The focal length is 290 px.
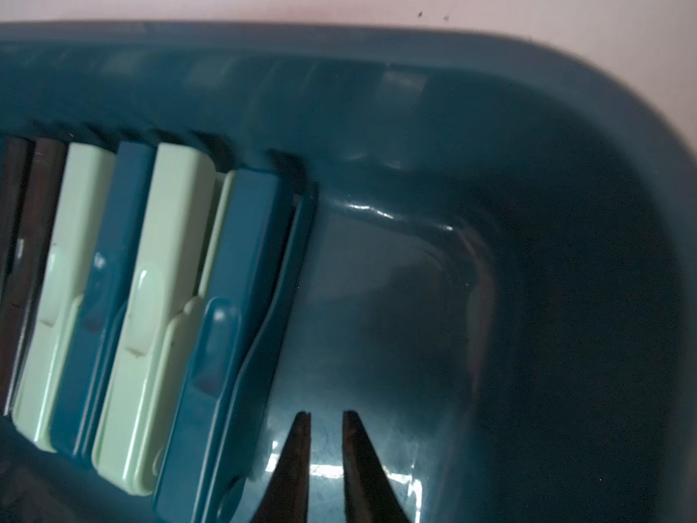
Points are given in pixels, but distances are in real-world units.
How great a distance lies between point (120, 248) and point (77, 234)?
0.028 meters

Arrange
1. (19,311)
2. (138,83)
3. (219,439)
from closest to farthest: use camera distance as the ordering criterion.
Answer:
(138,83) → (219,439) → (19,311)

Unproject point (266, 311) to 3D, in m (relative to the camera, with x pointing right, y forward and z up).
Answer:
(-0.037, 0.129, -0.021)

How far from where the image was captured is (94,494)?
163 millimetres

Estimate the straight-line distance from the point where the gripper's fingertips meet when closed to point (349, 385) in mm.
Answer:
41

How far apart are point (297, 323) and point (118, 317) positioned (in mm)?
82

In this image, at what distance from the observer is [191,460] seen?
0.388 feet

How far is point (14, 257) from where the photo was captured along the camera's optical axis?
0.150m

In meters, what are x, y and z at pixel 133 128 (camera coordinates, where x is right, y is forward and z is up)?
(-0.095, 0.122, 0.055)

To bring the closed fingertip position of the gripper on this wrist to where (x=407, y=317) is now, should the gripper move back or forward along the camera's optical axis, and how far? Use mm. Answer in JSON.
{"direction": "forward", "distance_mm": 37}

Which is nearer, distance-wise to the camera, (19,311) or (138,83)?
(138,83)

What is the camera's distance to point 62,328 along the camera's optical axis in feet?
0.434

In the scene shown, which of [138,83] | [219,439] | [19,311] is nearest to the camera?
[138,83]

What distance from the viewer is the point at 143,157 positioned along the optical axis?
0.127 metres

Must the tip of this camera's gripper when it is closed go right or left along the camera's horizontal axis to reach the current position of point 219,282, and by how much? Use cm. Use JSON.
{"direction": "left", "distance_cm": 4.9}

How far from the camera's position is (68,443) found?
126mm

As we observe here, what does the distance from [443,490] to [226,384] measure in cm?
9.9

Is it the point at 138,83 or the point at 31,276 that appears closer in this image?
the point at 138,83

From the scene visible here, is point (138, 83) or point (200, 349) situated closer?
point (138, 83)

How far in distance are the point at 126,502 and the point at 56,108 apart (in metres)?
0.197

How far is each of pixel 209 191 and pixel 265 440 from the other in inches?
4.55

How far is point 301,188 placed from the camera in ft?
0.438

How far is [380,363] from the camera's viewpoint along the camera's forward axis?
0.133 meters

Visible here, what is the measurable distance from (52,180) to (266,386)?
0.493ft

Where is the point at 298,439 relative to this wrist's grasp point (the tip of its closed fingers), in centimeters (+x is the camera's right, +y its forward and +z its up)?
(-0.7, -1.6, 0.5)

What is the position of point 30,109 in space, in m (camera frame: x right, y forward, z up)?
(-0.153, 0.129, 0.068)

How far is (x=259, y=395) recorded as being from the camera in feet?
0.447
